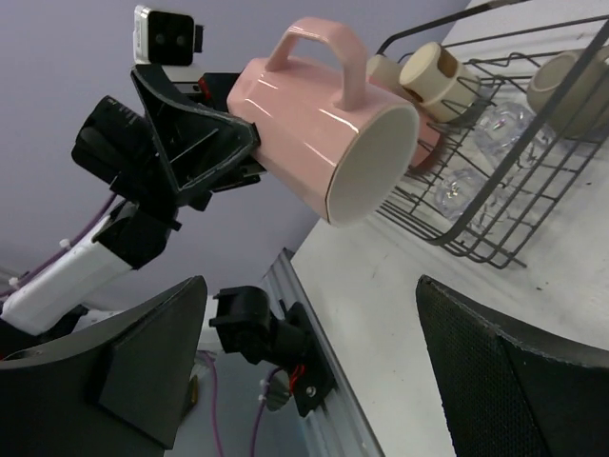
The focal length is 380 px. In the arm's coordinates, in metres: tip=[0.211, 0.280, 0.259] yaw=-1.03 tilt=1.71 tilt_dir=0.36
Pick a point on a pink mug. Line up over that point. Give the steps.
Pink mug: at (339, 135)
Going straight down, the gripper lands at: (604, 447)
Gap right in the picture ≈ 0.031 m, after correcting for the viewing angle (in raw pixels, the point is left of the landing spot)
Gap up in the picture ≈ 0.077 m
Picture right, in the arm's axes = (cos(yaw), sin(yaw)) = (cos(-1.03), sin(-1.03)) = (0.515, -0.857)
Picture up, in the arm's axes = (-sin(yaw), cos(yaw)) = (0.857, 0.515)
Move = gap right × picture right + gap up × picture up = 0.031 × (0.515, -0.857) + 0.077 × (0.857, 0.515) = (0.082, 0.013) m
Target = tip + move = (0.211, 0.280) + (0.082, 0.013) = (0.293, 0.293) m
Length of the move = √(0.082² + 0.013²) = 0.083 m
Lined up to begin with (within 0.02 m)? 0.083 ≥ 0.02, so no
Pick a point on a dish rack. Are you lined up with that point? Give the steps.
Dish rack: at (517, 223)
Going straight down, the gripper lands at: (604, 447)
Gap right in the picture ≈ 0.044 m, after correcting for the viewing angle (in raw pixels, the point is left of the landing spot)
Gap up in the picture ≈ 0.176 m
Picture right, in the arm's axes = (cos(yaw), sin(yaw)) = (cos(-1.03), sin(-1.03)) = (0.515, -0.857)
Picture up, in the arm's axes = (-sin(yaw), cos(yaw)) = (0.857, 0.515)
Move = gap right × picture right + gap up × picture up = 0.044 × (0.515, -0.857) + 0.176 × (0.857, 0.515) = (0.173, 0.053) m
Target = tip + move = (0.211, 0.280) + (0.173, 0.053) = (0.384, 0.333) m
Length of the move = √(0.173² + 0.053²) = 0.181 m
Lined up (within 0.02 m)? 0.181 ≥ 0.02, so no
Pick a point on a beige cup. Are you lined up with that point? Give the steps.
Beige cup: at (444, 88)
Going straight down, the gripper lands at: (604, 447)
Gap right in the picture ≈ 0.078 m, after correcting for the viewing angle (in raw pixels, the point is left of the landing spot)
Gap up in the picture ≈ 0.381 m
Picture right, in the arm's axes = (cos(yaw), sin(yaw)) = (cos(-1.03), sin(-1.03)) = (0.515, -0.857)
Picture up, in the arm's axes = (-sin(yaw), cos(yaw)) = (0.857, 0.515)
Move = gap right × picture right + gap up × picture up = 0.078 × (0.515, -0.857) + 0.381 × (0.857, 0.515) = (0.367, 0.129) m
Target = tip + move = (0.211, 0.280) + (0.367, 0.129) = (0.578, 0.409) m
Length of the move = √(0.367² + 0.129²) = 0.389 m
Lined up (within 0.02 m)? 0.389 ≥ 0.02, so no
